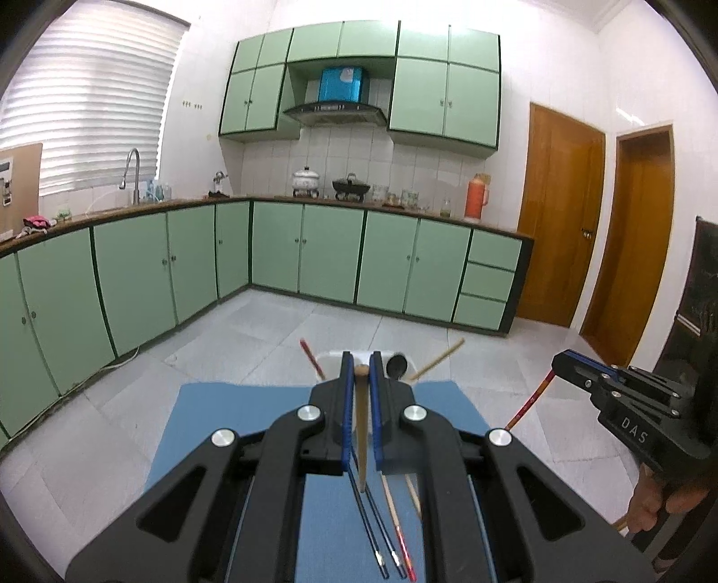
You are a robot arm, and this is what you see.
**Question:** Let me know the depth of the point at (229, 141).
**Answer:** approximately 213.0 cm

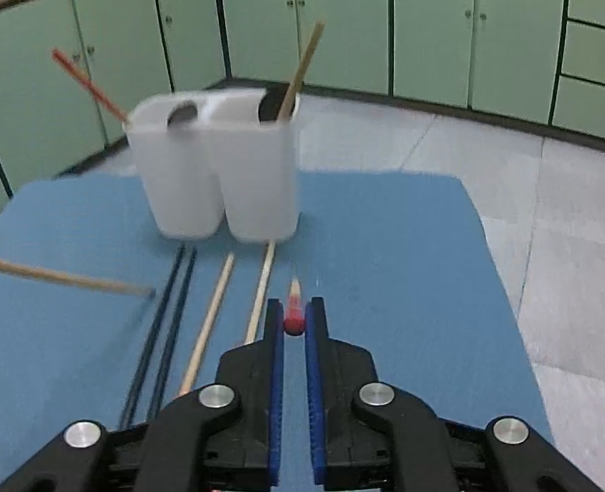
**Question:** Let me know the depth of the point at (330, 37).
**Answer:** approximately 182.7 cm

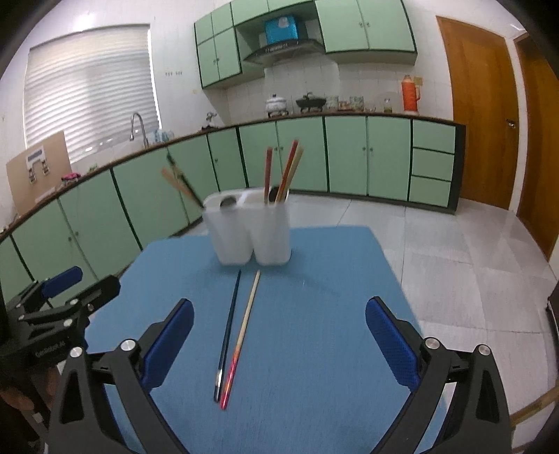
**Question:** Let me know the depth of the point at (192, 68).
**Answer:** approximately 179.7 cm

